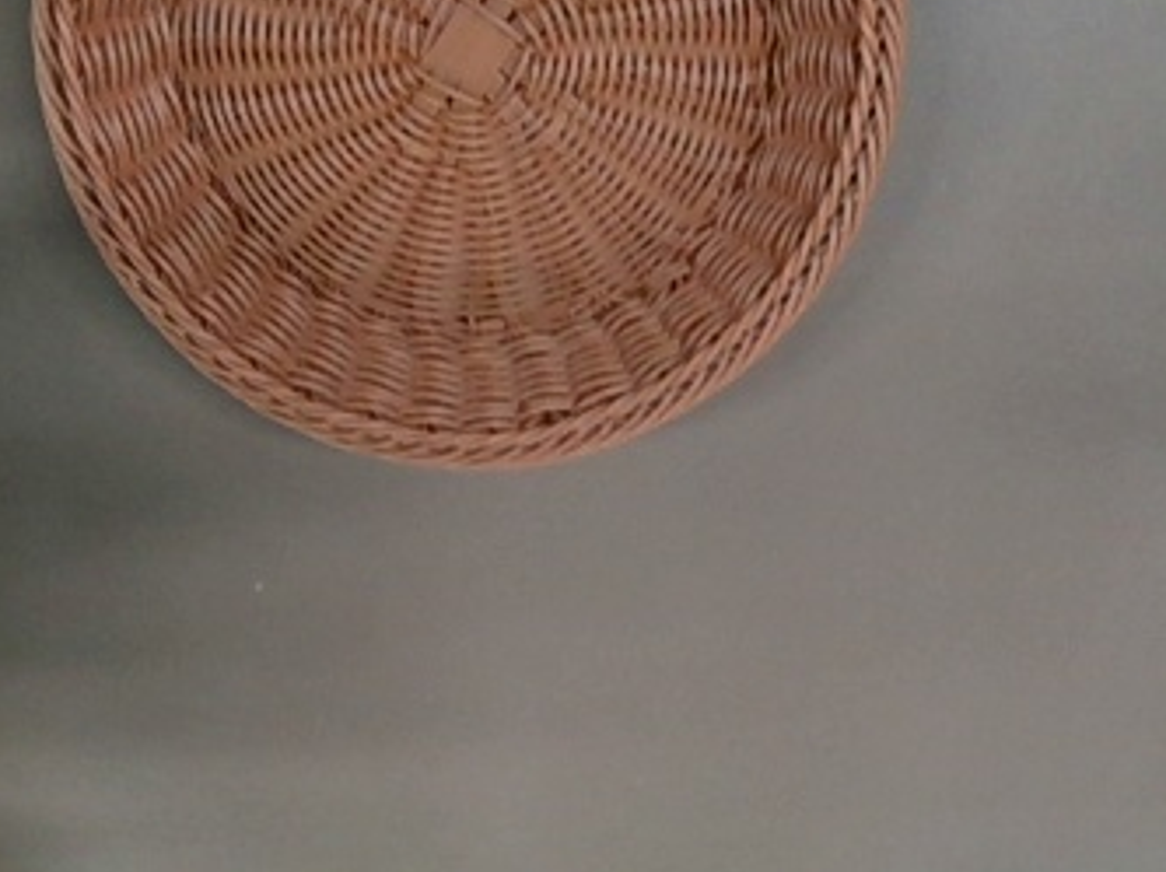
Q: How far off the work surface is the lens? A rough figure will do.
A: About 53cm.
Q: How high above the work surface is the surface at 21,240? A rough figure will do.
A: About 0cm.
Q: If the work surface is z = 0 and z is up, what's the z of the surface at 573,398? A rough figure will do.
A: About 4cm.
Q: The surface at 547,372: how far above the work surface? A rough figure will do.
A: About 3cm.
